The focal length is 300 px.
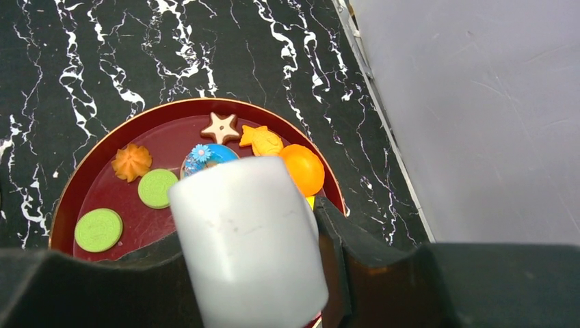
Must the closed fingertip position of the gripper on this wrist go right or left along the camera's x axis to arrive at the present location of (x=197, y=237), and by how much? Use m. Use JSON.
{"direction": "left", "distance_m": 0.020}

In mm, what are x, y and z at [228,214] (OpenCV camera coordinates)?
(-20, 16, 97)

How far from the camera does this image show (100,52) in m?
0.380

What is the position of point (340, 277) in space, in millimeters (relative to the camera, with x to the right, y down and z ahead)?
(13, 28, 75)

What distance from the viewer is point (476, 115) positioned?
1.009 ft

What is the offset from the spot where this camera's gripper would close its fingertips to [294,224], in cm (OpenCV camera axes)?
(0.9, 0.3, -4.2)

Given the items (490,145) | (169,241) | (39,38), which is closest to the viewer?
(169,241)

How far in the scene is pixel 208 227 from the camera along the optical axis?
0.095m

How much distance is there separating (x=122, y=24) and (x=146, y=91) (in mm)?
110

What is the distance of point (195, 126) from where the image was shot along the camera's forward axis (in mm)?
366

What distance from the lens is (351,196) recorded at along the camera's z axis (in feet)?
1.236

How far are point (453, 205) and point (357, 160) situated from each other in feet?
0.428

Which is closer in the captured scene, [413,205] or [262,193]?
[262,193]

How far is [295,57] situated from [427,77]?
0.590 ft

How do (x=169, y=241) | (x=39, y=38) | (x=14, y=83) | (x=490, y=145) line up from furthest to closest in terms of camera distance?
(x=39, y=38), (x=14, y=83), (x=490, y=145), (x=169, y=241)

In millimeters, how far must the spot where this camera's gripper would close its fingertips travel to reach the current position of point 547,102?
248

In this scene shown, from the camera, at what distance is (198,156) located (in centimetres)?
31.9

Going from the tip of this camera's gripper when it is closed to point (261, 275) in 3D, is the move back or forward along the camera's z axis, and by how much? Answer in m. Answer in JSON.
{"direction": "back", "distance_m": 0.054}

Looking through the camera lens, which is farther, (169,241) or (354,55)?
(354,55)

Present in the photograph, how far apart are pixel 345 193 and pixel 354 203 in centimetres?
1.7

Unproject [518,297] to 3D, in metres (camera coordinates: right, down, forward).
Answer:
(0.024, 0.014, 0.030)

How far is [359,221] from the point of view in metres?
0.369

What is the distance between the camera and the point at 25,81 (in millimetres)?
352

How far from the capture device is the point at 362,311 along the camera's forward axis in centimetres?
6.0

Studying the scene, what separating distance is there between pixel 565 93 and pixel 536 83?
0.076 ft

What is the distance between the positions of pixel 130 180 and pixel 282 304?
293 mm

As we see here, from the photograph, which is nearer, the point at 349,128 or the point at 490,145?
the point at 490,145
